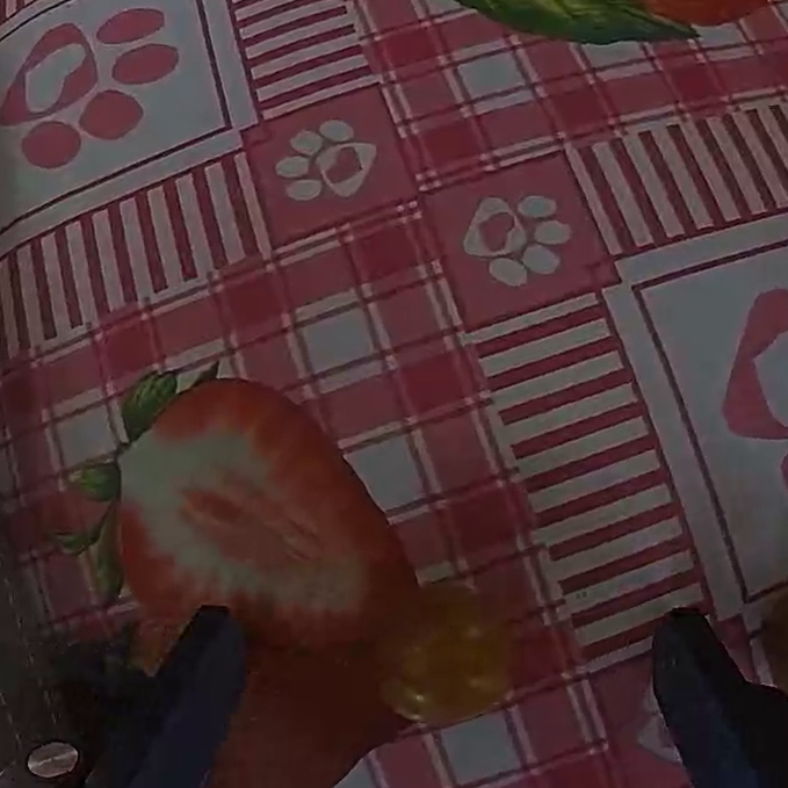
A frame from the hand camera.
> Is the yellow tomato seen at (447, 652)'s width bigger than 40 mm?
no
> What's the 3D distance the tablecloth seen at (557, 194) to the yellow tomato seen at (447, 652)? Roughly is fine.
around 9 cm
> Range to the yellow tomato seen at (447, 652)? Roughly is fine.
around 11 cm
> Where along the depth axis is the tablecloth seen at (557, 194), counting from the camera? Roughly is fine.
around 13 cm
